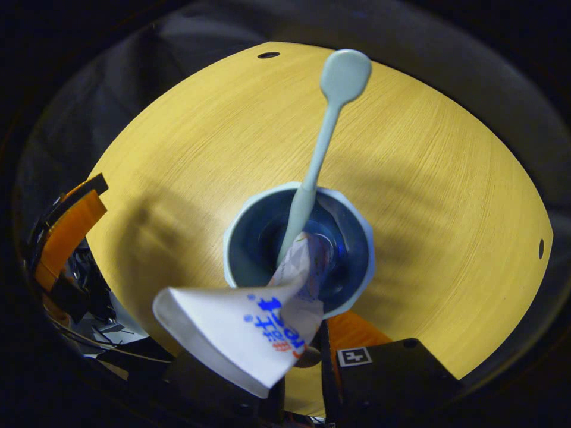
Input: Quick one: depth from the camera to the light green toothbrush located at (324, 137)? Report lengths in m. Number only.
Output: 0.071
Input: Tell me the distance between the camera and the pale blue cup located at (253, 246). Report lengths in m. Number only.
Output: 0.116
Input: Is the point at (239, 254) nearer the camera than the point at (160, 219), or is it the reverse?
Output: point at (239, 254)
